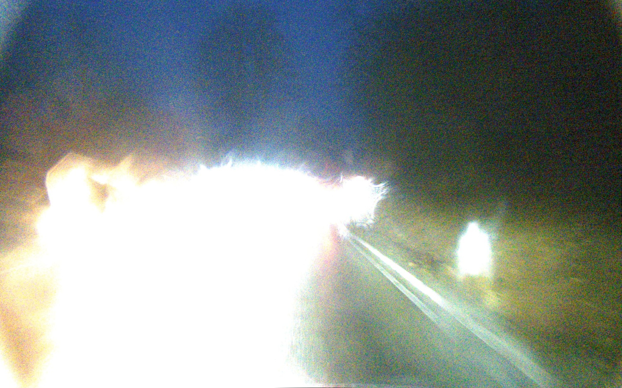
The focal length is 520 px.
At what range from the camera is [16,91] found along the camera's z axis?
34.1 m

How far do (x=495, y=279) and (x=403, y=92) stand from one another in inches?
767

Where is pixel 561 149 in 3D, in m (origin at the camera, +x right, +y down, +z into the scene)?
(6.30, -1.02, 13.44)

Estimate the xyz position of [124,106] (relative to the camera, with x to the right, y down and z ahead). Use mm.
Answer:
(-13301, -5585, 36285)

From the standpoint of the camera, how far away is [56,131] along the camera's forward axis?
32.1 meters

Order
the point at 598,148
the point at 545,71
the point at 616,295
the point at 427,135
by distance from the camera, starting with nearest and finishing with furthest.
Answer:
the point at 616,295 < the point at 598,148 < the point at 545,71 < the point at 427,135

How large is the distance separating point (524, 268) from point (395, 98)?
815 inches

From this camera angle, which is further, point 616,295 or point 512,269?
point 512,269

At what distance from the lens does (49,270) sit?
968 centimetres

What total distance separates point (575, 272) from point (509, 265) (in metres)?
1.55

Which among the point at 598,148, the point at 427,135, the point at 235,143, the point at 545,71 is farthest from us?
the point at 235,143

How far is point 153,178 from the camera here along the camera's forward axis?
11.1m

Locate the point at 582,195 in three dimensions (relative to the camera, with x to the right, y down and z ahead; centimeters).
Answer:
(579, 10, 1135)

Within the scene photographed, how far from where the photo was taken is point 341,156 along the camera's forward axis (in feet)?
109

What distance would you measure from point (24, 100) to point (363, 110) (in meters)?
21.9

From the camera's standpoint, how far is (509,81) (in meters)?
16.5

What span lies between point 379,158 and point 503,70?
58.2 feet

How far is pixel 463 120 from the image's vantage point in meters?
22.7

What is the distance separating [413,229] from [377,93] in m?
11.1

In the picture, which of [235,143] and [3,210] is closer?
[3,210]

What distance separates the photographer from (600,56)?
12181mm

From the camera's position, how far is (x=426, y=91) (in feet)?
78.7

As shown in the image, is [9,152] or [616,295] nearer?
[616,295]
